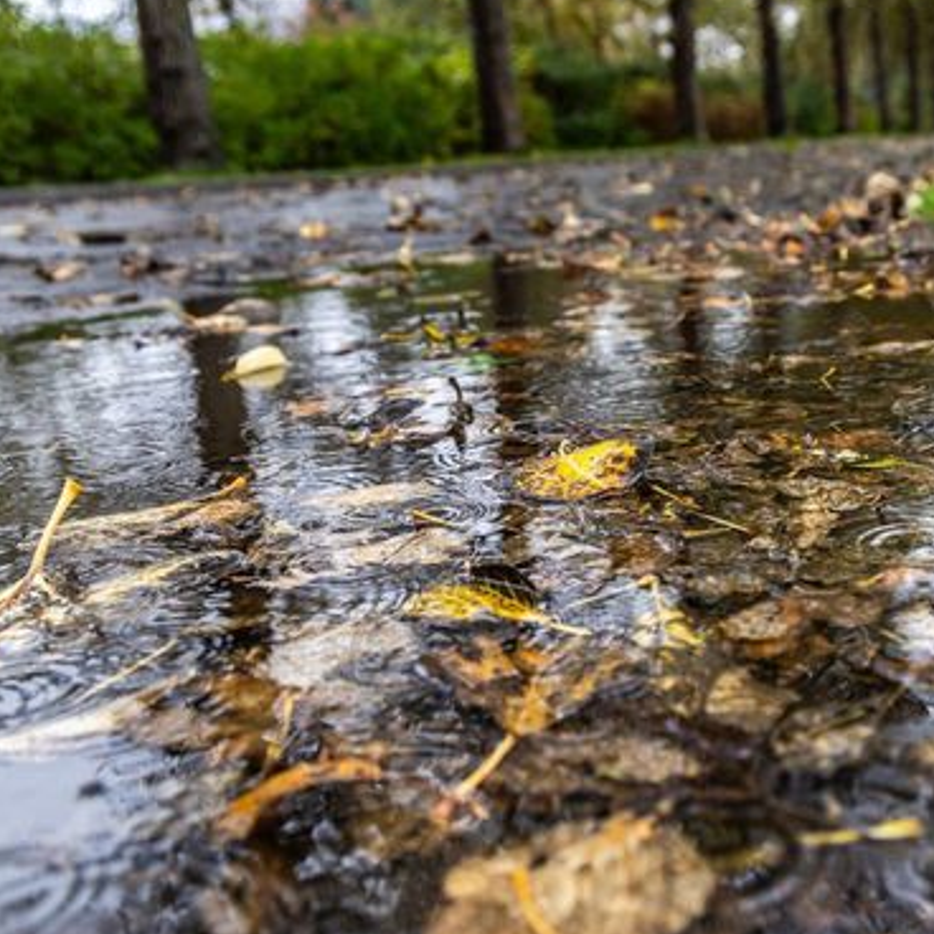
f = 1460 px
1. The yellow leaf at [288, 788] and the fallen leaf at [574, 897]: distance? Reply in plain English.
That's roughly 0.091 m.
